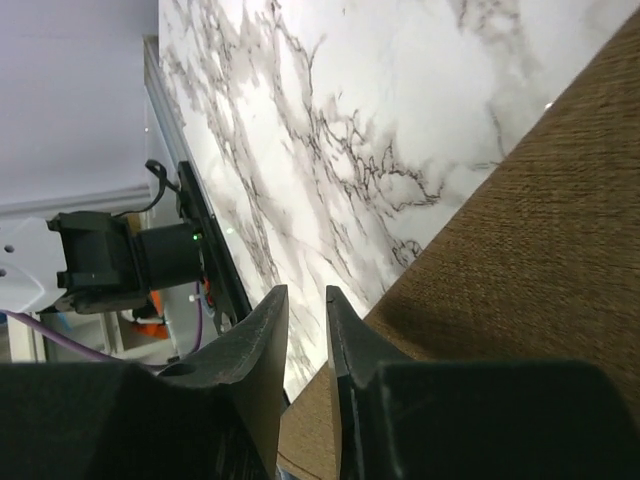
Which of point 330,202 and point 184,183 is at the greater distance from the camera?
point 184,183
Which of point 481,67 and point 192,205 is at the greater distance from the camera?
point 192,205
Which of point 112,19 and point 139,246 is at the greater distance from the camera?
point 112,19
how far away is point 112,19 from point 192,205
0.256m
Depth estimate for point 405,154, please.
0.141m
